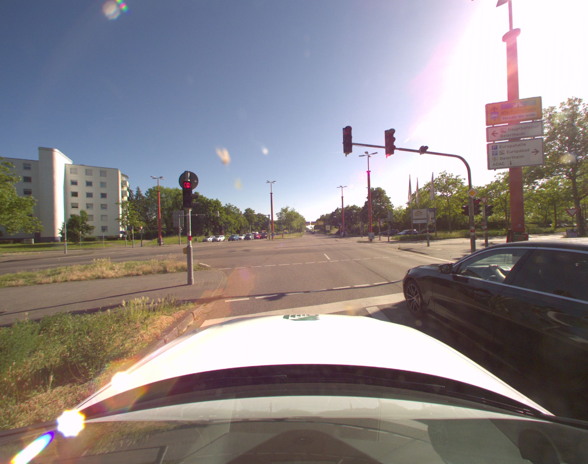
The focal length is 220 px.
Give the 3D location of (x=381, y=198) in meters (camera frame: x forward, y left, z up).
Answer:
(64.38, -24.36, 9.45)

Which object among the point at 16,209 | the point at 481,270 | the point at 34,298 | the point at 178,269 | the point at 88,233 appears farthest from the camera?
the point at 88,233

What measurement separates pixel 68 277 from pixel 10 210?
4558cm

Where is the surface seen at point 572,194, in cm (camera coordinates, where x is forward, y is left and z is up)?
(2301, -2872, 370)

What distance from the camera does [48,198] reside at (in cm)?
4768

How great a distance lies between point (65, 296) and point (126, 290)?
4.40ft

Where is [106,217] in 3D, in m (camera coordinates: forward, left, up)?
(55.70, 48.65, 3.29)

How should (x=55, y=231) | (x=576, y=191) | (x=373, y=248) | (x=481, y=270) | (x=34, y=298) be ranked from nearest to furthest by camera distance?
(x=481, y=270) → (x=34, y=298) → (x=373, y=248) → (x=576, y=191) → (x=55, y=231)

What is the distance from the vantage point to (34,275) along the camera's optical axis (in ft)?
28.4

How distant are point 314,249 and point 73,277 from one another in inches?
581

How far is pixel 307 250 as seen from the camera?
1797 centimetres

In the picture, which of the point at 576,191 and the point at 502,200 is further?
the point at 502,200

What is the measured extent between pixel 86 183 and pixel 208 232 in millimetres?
31727

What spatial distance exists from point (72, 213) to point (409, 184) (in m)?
73.7

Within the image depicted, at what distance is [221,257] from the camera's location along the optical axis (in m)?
14.5

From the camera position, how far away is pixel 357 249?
1795 centimetres

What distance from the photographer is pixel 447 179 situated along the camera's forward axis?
3629 centimetres

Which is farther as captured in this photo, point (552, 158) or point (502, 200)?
point (502, 200)

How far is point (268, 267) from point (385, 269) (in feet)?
16.3

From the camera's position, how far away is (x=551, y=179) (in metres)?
26.7

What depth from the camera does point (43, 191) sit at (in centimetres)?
4721

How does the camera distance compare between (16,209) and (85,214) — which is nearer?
(16,209)

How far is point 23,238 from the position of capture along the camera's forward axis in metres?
48.5
